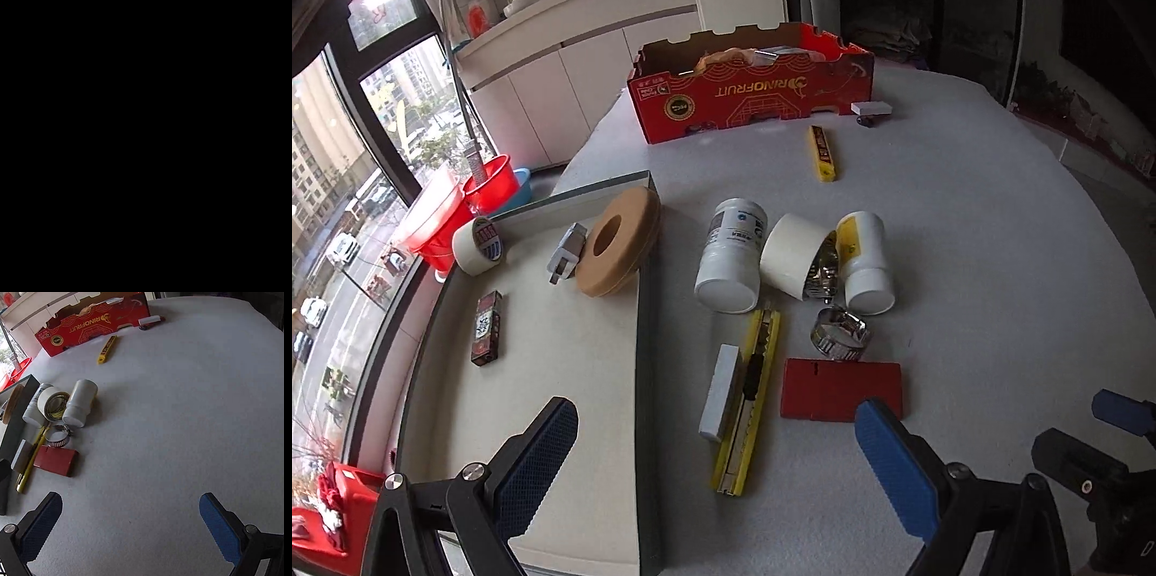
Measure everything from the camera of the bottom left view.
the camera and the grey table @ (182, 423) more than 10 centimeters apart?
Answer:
Yes
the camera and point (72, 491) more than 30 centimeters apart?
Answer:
No
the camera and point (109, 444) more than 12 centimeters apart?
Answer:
Yes
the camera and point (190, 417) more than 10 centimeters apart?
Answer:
Yes
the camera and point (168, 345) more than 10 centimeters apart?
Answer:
Yes
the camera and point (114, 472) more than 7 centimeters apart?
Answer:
Yes
